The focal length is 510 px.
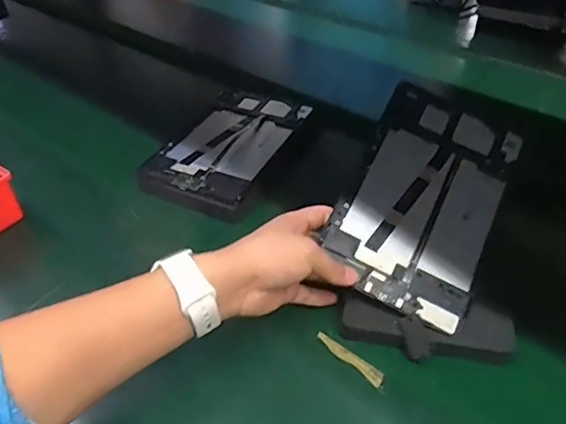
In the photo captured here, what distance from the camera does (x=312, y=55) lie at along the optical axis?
4.793 ft

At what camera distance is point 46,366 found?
337mm

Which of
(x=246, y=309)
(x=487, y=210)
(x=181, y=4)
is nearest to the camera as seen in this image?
(x=246, y=309)

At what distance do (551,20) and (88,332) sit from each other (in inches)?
36.31

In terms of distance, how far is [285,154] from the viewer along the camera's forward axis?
691mm

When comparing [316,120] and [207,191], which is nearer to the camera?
[207,191]

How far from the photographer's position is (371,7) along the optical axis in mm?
1487

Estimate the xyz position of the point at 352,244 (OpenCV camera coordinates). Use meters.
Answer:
(0.066, 0.031, 0.490)

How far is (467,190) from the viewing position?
51.9 centimetres

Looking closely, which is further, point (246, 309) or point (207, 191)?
point (207, 191)

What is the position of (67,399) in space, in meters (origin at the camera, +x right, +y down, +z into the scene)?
(-0.144, 0.125, 0.344)

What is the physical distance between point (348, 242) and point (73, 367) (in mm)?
261

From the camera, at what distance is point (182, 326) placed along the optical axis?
393mm

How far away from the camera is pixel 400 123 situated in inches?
21.25

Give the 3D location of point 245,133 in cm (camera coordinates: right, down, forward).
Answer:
(-5.2, -10.8, 71.1)

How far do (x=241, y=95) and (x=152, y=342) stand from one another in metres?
0.49

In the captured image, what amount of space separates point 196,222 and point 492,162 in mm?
339

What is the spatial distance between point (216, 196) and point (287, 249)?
214 mm

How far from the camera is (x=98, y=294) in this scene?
0.38m

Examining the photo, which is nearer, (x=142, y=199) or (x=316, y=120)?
(x=142, y=199)

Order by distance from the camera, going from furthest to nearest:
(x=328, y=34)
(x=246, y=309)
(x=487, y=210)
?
(x=328, y=34)
(x=487, y=210)
(x=246, y=309)

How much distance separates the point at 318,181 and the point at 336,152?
7.3cm

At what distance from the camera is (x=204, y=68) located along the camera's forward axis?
4.868 ft
